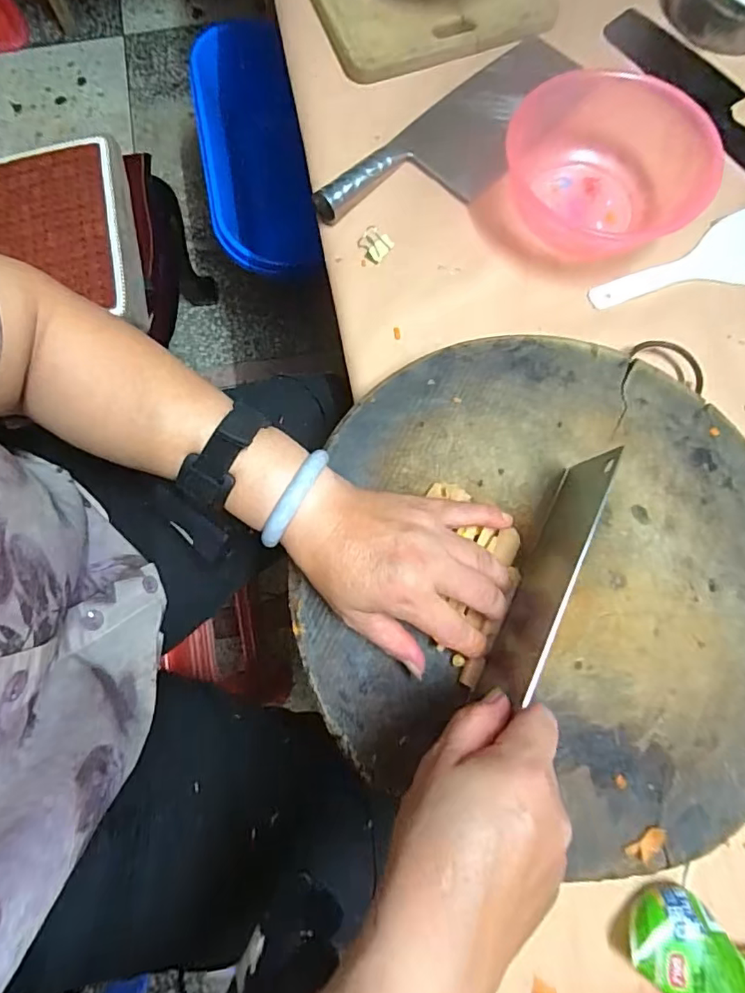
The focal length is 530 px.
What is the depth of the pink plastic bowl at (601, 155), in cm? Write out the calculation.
Endpoints: (505, 166), (724, 166)
Real span ≈ 19.8 cm
Span in the image = 724 - 505 = 219 px
Distance from the camera = focal length * real span / span in the image = 530 * 19.8 / 219 = 47.9 cm
